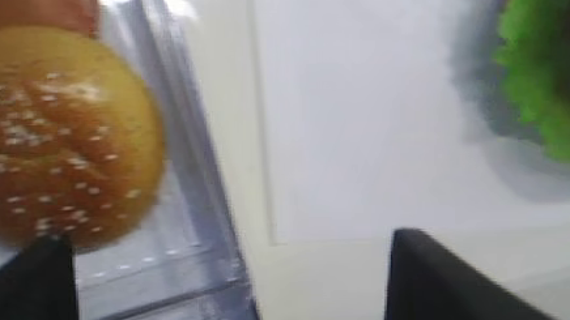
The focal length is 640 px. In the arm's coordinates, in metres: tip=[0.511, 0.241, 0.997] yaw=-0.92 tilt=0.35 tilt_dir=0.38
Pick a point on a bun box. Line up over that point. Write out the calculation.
Bun box: at (181, 250)
Spot straight below the gripper: (190, 203)
Gap right in the image ≈ -0.004 m
Gap up in the image ≈ -0.021 m
Image right, in the arm's axes = (cos(yaw), sin(yaw)) = (cos(-0.92), sin(-0.92)) = (0.606, -0.796)
Image up, in the arm's axes = (-sin(yaw), cos(yaw)) = (0.796, 0.606)
Move = gap right × image right + gap up × image up = -0.004 × (0.606, -0.796) + (-0.021) × (0.796, 0.606) = (-0.019, -0.010) m
Goal = tip + move = (0.511, 0.241) + (-0.019, -0.010) = (0.492, 0.231) m
Length of the move = √((-0.019)² + (-0.010)²) = 0.021 m
Lined up to begin with (within 0.02 m)? 0.021 ≥ 0.02, so no
